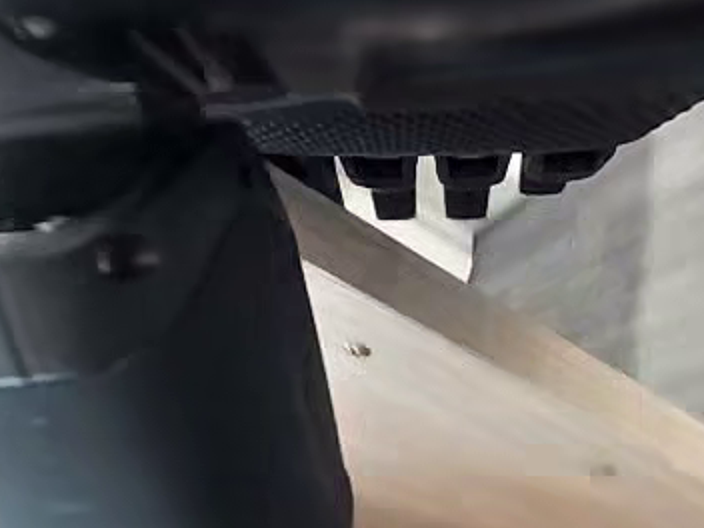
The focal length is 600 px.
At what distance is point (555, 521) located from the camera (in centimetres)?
22.5

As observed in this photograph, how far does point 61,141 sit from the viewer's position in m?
0.053

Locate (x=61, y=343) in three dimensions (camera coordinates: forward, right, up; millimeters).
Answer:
(47, -21, -6)

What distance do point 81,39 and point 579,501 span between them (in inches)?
7.67

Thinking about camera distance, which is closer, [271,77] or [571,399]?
[271,77]

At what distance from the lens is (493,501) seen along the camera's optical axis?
235mm

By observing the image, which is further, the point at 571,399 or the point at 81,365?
the point at 571,399

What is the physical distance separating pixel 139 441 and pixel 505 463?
15.8 cm

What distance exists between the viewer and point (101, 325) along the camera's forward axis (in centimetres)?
4.7

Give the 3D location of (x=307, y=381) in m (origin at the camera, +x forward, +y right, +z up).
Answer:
(0.065, -0.005, -0.013)

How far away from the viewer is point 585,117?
0.066m

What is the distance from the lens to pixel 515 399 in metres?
0.140

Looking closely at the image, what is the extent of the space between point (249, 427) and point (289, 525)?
0.014m

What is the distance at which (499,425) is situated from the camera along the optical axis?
0.158 meters

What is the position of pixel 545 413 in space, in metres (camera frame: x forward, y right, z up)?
(0.140, 0.047, -0.036)

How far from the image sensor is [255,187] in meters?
0.061

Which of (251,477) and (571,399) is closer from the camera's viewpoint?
(251,477)

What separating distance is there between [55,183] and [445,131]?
0.136 ft

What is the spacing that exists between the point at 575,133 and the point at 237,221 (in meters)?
0.041

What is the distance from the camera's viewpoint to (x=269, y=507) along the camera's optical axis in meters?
0.060

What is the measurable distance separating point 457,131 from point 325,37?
0.025m
